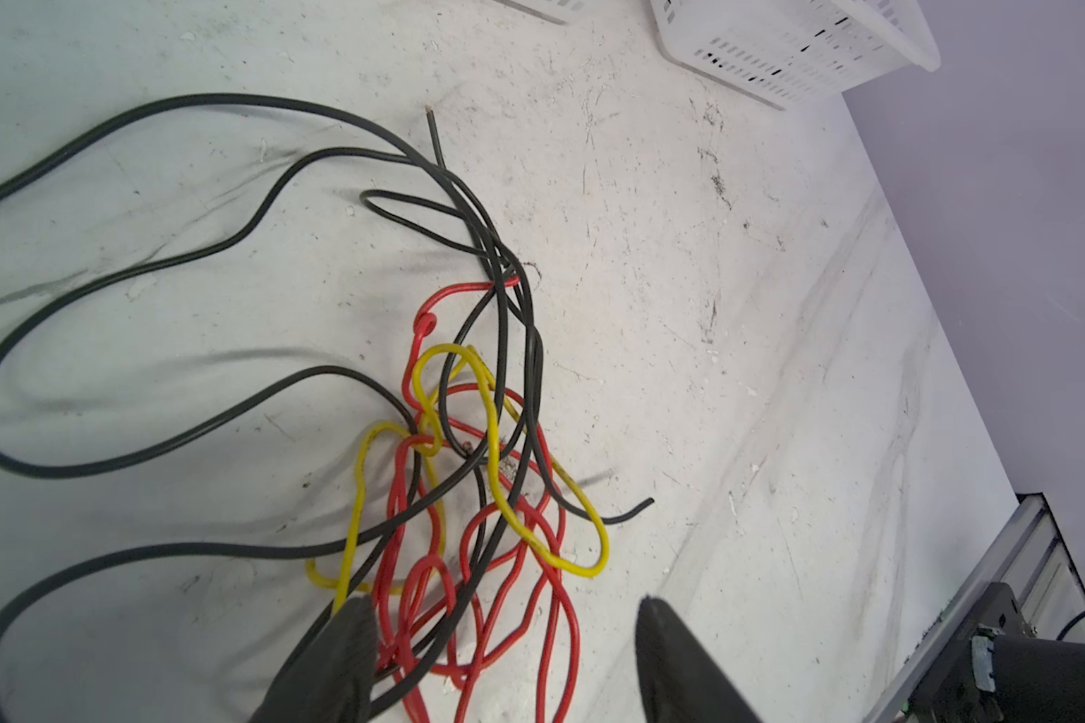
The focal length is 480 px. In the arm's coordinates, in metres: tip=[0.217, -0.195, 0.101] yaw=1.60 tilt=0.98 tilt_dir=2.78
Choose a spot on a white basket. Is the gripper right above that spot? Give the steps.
White basket: at (766, 20)
Spot straight below the gripper: (393, 612)
Gap right in the picture ≈ 0.206 m
Gap up in the picture ≈ 0.333 m
Picture right, in the arm's axes = (cos(yaw), sin(yaw)) = (cos(1.60), sin(1.60)) = (-0.029, 1.000)
Picture up, in the arm's axes = (-sin(yaw), cos(yaw)) = (-1.000, -0.029)
Move = gap right × picture right + gap up × picture up = 0.206 × (-0.029, 1.000) + 0.333 × (-1.000, -0.029) = (-0.339, 0.196) m
Goal = tip + move = (0.217, -0.195) + (-0.339, 0.196) = (-0.122, 0.001) m
Distance to move = √((-0.339)² + 0.196²) = 0.392 m
Lined up (within 0.02 m)? 0.392 ≥ 0.02, so no
